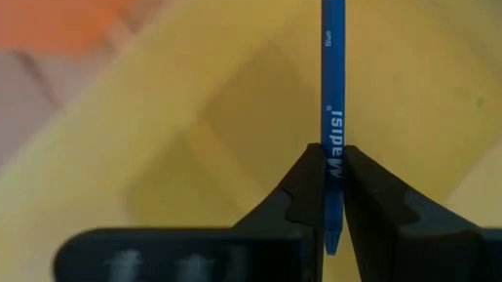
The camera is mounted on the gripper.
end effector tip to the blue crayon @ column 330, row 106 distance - 2.2 centimetres
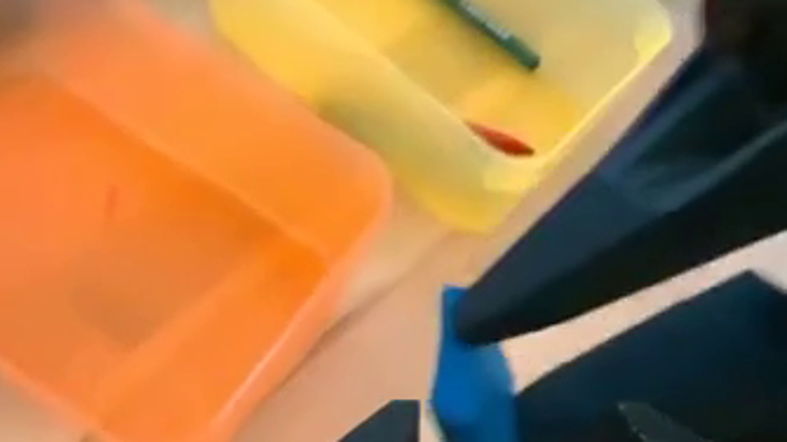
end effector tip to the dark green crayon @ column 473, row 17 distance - 33.3 centimetres
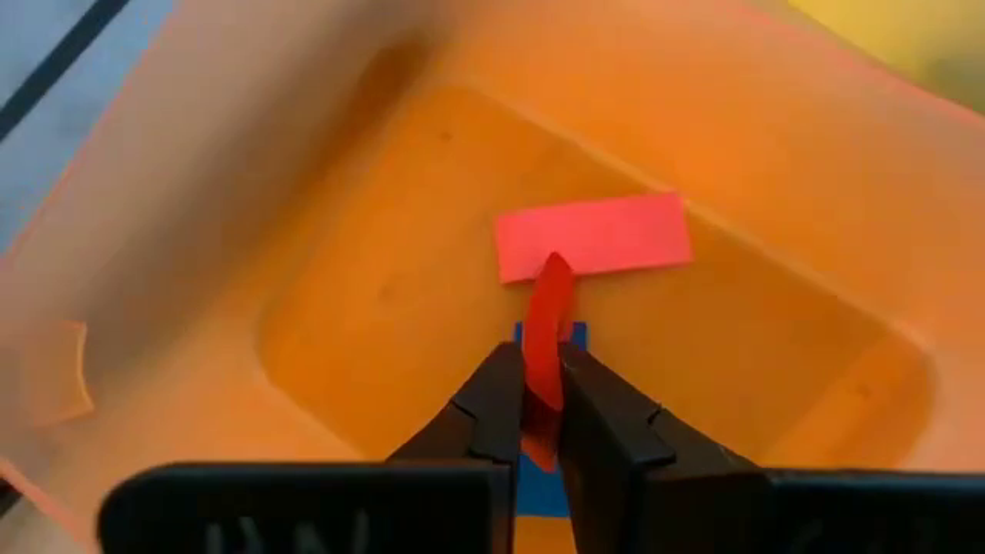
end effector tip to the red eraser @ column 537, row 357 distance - 0.9 centimetres
